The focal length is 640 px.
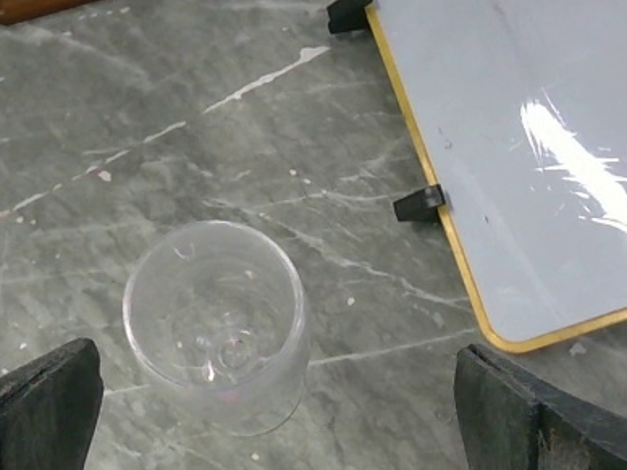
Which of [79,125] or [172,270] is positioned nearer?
[172,270]

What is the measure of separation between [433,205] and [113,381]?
0.214 metres

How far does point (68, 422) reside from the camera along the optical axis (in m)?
0.122

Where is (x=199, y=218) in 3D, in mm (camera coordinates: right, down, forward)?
(-72, -10, 404)

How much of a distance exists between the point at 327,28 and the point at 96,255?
224mm

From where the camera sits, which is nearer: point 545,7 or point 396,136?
point 545,7

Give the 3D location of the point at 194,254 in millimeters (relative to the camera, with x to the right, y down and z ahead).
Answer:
(-41, 7, 219)

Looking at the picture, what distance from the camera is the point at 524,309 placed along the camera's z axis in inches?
13.88

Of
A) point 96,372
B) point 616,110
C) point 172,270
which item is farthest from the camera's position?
point 616,110

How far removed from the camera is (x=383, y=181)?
418 mm

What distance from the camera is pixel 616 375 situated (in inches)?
14.93

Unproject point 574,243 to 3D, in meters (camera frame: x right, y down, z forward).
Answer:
(0.141, 0.005, 0.345)

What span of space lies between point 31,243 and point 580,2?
0.353 m

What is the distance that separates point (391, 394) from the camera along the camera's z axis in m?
0.370

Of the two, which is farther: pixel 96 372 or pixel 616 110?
pixel 616 110

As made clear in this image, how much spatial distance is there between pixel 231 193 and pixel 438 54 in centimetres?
15.5

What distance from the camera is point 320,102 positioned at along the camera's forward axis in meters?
0.436

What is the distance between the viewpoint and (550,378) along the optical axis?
377 mm

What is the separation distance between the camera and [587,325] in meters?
0.336

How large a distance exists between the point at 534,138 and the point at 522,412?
0.286m

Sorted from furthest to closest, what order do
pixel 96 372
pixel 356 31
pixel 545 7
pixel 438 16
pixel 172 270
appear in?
pixel 356 31 → pixel 438 16 → pixel 545 7 → pixel 172 270 → pixel 96 372

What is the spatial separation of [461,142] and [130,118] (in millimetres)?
215

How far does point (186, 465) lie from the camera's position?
0.351m
